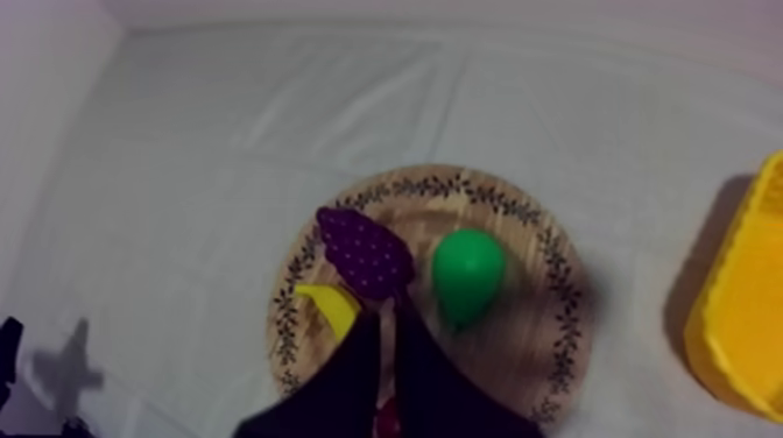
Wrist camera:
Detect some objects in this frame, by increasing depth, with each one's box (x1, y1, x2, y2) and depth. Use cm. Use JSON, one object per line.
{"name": "yellow plastic basket", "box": [685, 151, 783, 423], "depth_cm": 33.3}
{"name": "round wooden plate", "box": [267, 165, 593, 430], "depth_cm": 36.9}
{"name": "purple toy grapes", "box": [316, 207, 415, 301], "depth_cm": 38.4}
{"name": "yellow toy banana", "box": [295, 284, 361, 342], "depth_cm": 39.7}

